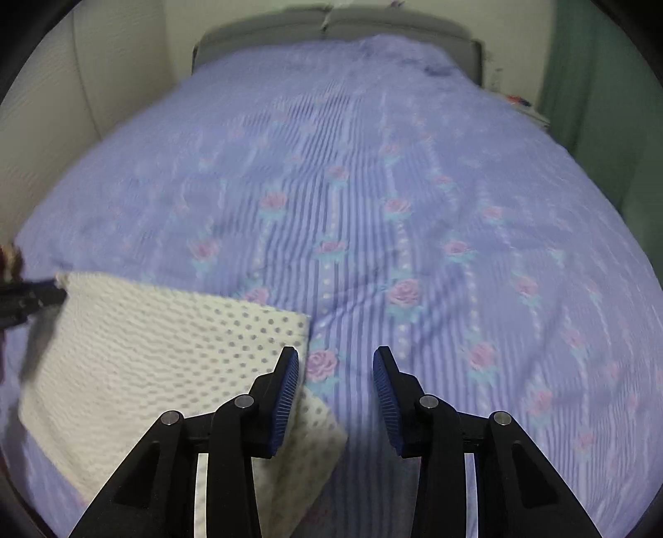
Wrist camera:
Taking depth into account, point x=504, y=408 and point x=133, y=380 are 0.24 m apart.
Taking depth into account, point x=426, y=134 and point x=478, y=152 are 0.07 m apart.
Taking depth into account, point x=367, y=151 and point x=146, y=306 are 0.25 m apart.
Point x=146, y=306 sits 0.15 m from the camera.
